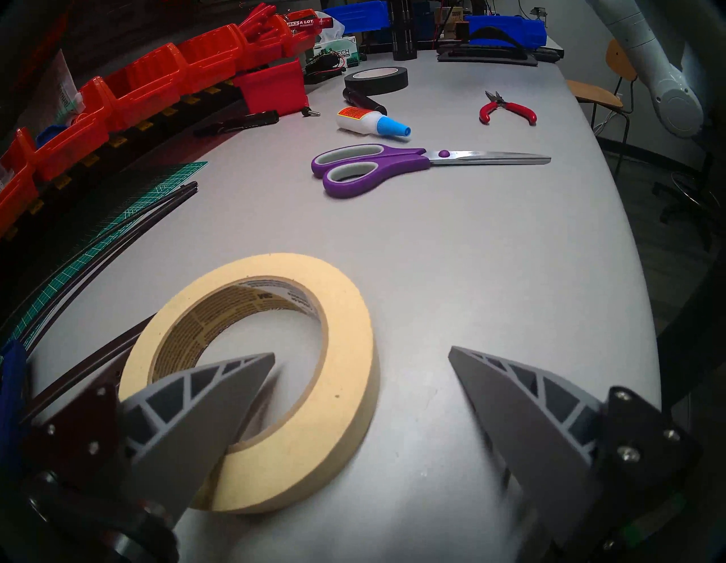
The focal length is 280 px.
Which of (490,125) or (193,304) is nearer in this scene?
(193,304)

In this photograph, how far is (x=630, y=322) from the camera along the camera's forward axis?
11.4 centimetres

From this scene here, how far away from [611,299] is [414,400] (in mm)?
115

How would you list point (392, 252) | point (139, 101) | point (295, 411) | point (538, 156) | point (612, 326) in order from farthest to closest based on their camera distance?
1. point (139, 101)
2. point (538, 156)
3. point (392, 252)
4. point (612, 326)
5. point (295, 411)

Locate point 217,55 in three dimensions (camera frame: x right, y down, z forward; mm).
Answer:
(-192, -301, 306)

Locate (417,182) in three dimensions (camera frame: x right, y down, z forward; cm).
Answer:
(4.5, -8.1, 22.0)

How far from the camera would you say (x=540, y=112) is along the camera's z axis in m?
0.300

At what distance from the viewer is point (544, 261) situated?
0.147 meters

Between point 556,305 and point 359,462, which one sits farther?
point 556,305

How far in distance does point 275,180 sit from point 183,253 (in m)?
0.112

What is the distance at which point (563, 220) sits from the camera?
167 millimetres

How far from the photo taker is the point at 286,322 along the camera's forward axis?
0.146m

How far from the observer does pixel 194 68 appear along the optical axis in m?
0.285

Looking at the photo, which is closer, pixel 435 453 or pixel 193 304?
pixel 435 453

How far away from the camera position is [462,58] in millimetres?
565

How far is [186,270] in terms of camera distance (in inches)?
7.50

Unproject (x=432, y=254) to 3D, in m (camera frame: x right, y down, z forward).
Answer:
(0.043, -0.017, 0.164)

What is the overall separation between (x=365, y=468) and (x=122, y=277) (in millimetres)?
237

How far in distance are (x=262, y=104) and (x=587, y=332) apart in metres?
0.495

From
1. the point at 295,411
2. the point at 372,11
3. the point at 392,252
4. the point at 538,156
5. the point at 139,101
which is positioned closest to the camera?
the point at 295,411

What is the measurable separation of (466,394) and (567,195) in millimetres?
172

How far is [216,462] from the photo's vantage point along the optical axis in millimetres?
77

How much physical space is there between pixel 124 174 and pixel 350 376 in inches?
21.77
